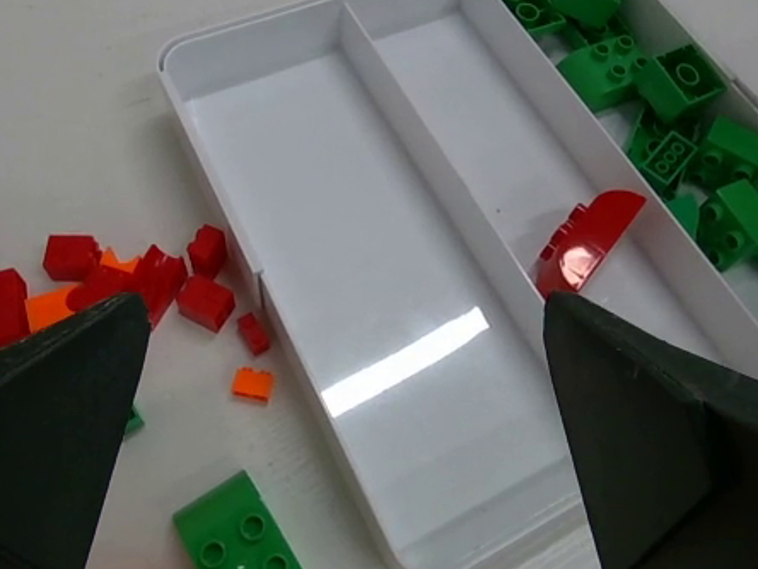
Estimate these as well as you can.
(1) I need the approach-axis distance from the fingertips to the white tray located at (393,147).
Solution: That'd be 0.174 m.
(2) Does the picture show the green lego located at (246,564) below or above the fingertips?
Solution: The green lego located at (246,564) appears below the fingertips in the picture.
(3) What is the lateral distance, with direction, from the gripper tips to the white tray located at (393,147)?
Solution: About 0.020 m right.
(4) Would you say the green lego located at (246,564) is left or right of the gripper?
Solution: Going by the photo, left.
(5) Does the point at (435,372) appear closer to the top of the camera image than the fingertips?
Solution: No.
